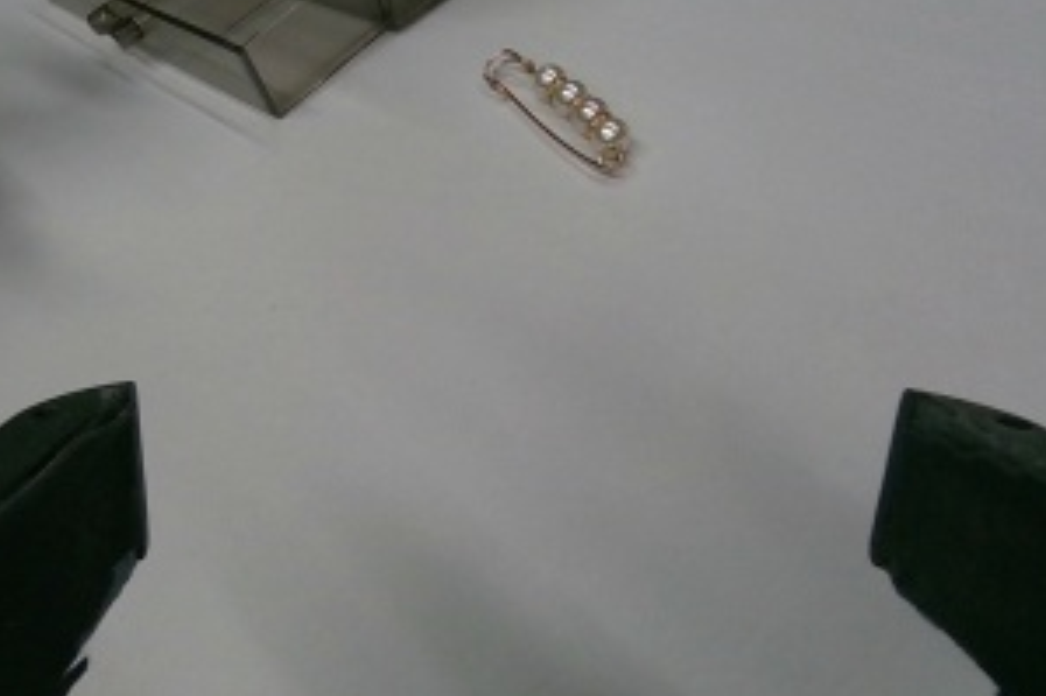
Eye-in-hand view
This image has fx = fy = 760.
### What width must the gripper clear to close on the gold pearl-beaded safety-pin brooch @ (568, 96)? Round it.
approx. 2 cm

